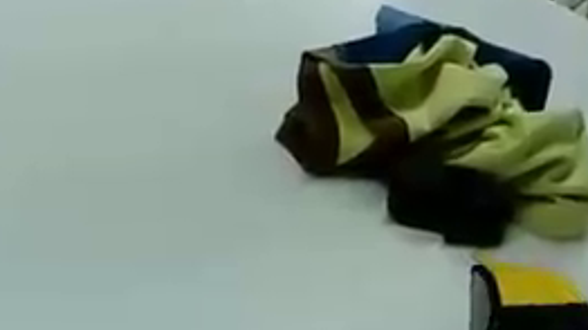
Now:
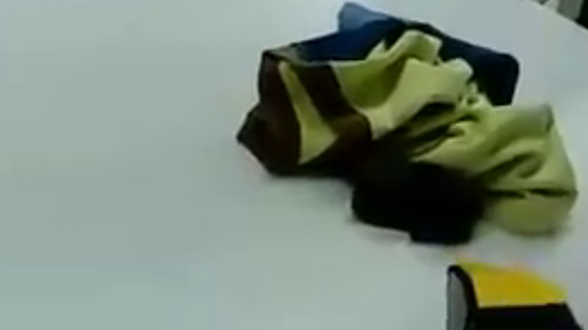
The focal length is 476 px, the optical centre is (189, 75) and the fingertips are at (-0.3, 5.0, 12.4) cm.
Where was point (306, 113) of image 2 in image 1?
[345, 114]
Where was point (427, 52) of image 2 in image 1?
[463, 56]
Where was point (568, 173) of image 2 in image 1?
out of view
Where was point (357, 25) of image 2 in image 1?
[395, 28]
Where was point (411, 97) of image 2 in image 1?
[448, 100]
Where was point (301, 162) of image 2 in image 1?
[339, 163]
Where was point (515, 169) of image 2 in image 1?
[546, 174]
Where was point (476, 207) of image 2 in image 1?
[508, 211]
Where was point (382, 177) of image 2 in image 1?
[416, 179]
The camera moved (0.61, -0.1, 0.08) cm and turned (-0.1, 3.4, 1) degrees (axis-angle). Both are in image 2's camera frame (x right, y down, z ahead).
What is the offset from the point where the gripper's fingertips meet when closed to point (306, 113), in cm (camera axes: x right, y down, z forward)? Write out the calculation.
In image 1: (345, 114)
Lens distortion: small
Corrected for the turn = (345, 114) rotated by (0.1, -3.4, -1) degrees = (315, 110)
Parallax in x = 315 - 306 = 9 px, too small to triangulate
Depth ~ 27.9 cm
Right of the camera ~ 7.0 cm
Down from the camera ~ 2.3 cm
Offset = (right, down, depth) - fingertips = (7.0, 2.3, 27.9) - (-0.3, 5.0, 12.4) = (7.3, -2.7, 15.5) cm
Is that point where the fingertips would close? no
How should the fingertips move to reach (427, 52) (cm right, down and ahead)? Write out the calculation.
In image 1: (463, 56)
Lens distortion: too large to triangulate
Depth ~ 28.7 cm
Right of the camera ~ 15.8 cm
Down from the camera ~ -1.5 cm
Offset = (right, down, depth) - fingertips = (15.8, -1.5, 28.7) - (-0.3, 5.0, 12.4) = (16.1, -6.5, 16.3) cm
Is that point where the fingertips would close? no
